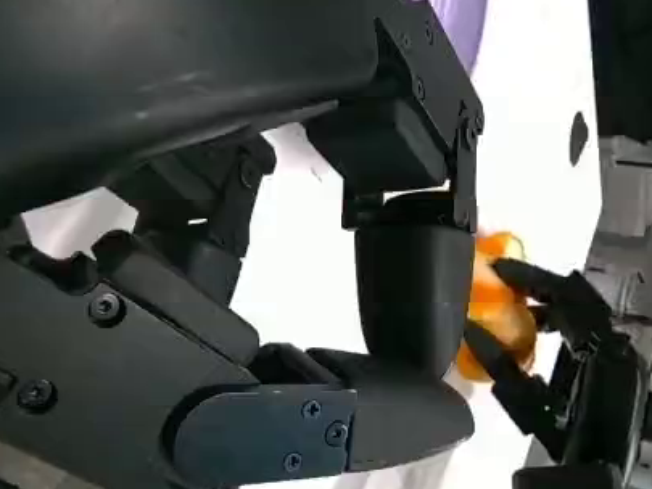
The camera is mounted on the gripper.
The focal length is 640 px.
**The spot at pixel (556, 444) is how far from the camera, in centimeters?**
33.2

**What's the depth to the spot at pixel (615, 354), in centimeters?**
33.2

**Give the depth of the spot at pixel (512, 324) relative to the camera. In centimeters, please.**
36.9

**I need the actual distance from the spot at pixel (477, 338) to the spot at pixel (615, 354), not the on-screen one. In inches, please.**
3.0

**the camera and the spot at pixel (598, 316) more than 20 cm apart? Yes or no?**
Yes.

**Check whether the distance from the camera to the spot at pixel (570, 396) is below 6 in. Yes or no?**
No.

